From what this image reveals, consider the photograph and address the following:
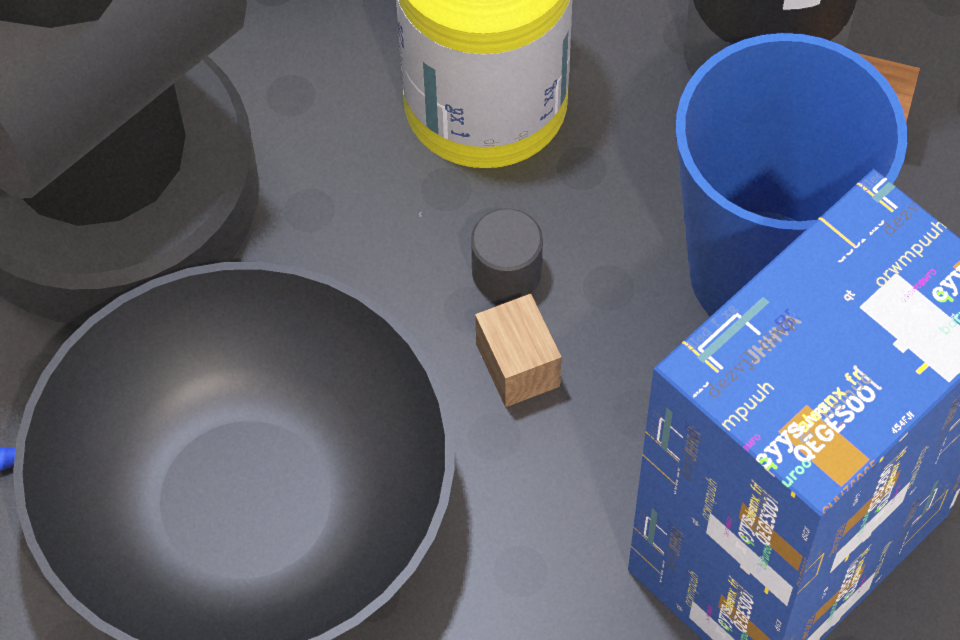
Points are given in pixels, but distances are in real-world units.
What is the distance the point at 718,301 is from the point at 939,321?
0.164 m

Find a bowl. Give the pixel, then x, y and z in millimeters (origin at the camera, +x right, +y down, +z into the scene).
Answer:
(234, 458), at (-84, 48, 802)

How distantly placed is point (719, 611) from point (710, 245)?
12.2 cm

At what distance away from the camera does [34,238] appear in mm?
808

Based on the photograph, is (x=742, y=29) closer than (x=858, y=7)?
Yes

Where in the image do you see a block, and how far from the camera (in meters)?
(518,350), 0.799 meters

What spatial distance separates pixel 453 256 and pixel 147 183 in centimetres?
11.5

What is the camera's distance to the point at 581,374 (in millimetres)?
821

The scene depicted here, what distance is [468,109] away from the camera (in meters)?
0.825

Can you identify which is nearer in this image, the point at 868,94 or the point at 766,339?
the point at 766,339

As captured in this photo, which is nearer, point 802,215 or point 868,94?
point 868,94

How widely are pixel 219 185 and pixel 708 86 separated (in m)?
0.175

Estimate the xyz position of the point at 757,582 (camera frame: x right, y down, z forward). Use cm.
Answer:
(8.3, 7.8, 69.9)

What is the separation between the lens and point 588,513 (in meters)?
0.796

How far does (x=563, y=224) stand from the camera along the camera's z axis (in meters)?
0.848

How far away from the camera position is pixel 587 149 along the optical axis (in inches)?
33.98

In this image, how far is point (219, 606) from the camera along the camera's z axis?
776 millimetres

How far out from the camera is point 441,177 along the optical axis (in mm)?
858

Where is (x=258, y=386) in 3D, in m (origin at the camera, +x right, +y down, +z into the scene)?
(-0.077, 0.023, 0.813)
